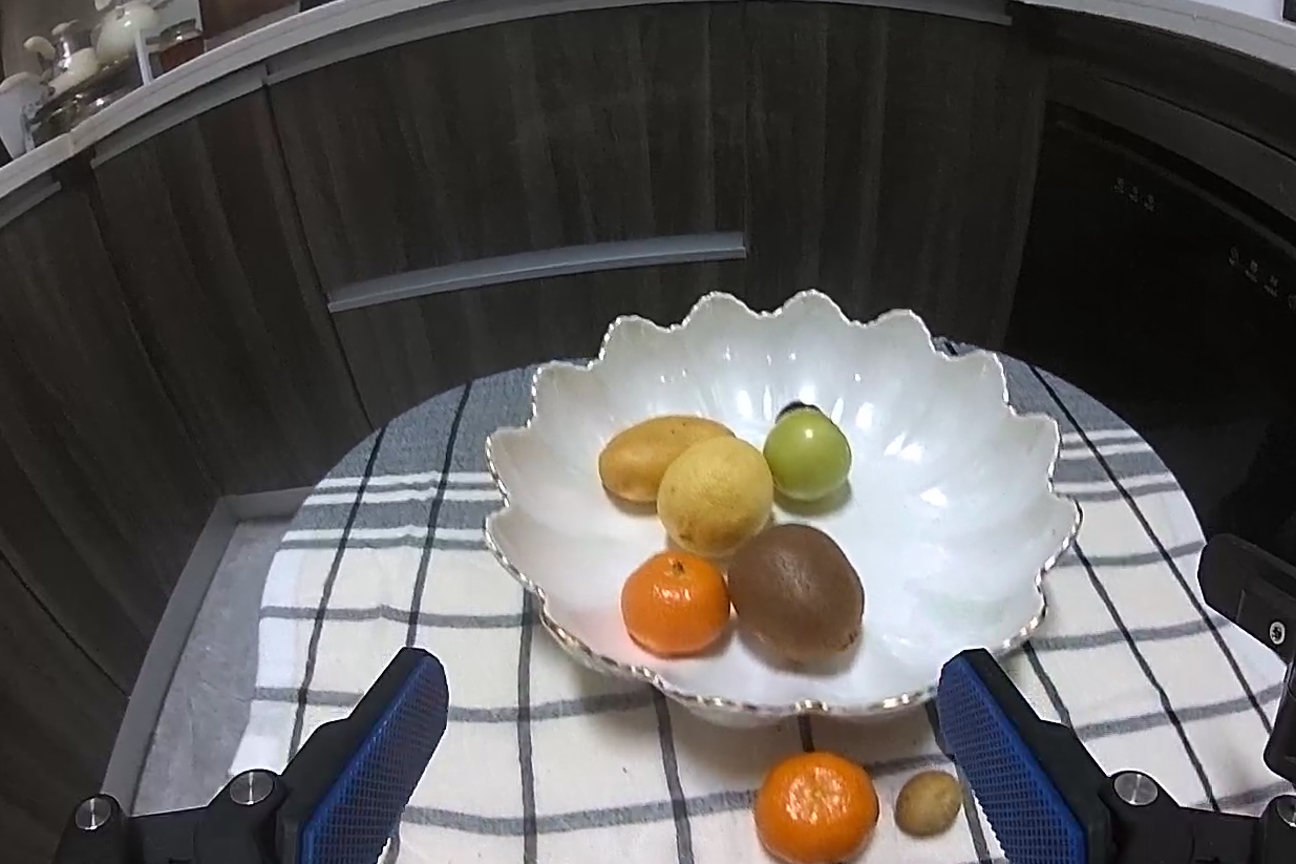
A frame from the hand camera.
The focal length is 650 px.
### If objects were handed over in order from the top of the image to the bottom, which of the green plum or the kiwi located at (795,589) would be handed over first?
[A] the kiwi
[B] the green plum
B

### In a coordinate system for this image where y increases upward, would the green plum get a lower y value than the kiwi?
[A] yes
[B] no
B

